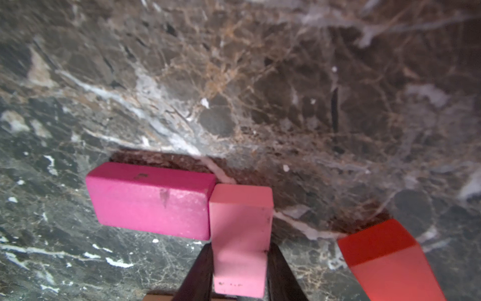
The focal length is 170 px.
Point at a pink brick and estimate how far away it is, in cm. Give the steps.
Location: (240, 226)
Opposite edges: (210, 238), (270, 242)
Size in the image = √((270 - 210)² + (242 - 238)²) = 60 px
Real size ≈ 2.9 cm
Depth = focal length × real size / size in the image = 170 × 2.9 / 60 = 8.2 cm
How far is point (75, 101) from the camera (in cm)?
8.1
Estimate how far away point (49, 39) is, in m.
0.072
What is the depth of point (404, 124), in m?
0.067
